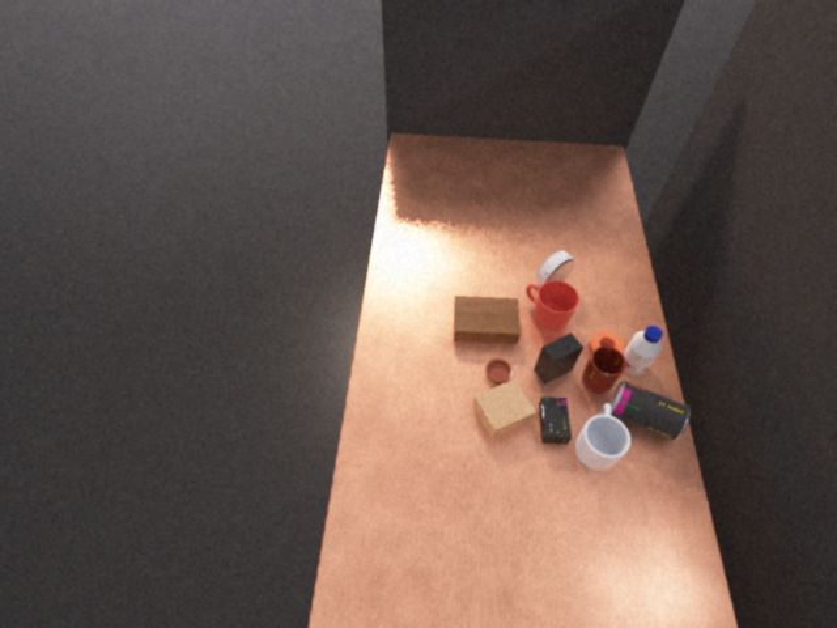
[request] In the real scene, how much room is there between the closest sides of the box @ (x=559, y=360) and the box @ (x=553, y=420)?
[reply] 4cm
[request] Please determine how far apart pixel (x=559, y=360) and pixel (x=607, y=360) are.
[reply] 12cm
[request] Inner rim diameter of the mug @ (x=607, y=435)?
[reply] 7cm
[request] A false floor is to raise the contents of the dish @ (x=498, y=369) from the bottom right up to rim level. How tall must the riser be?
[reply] 1cm
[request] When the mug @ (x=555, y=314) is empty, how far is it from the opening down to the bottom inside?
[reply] 7cm
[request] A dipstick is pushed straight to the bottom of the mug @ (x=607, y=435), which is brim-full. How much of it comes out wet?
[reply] 6cm
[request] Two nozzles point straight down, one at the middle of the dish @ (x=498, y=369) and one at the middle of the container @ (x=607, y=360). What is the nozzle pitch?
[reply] 19cm
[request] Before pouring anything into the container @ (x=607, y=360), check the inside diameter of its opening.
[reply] 6cm
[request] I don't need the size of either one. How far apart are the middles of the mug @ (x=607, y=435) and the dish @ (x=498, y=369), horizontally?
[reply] 22cm
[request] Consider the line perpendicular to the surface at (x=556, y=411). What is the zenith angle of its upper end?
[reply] 0°
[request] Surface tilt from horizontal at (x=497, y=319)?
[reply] 0°
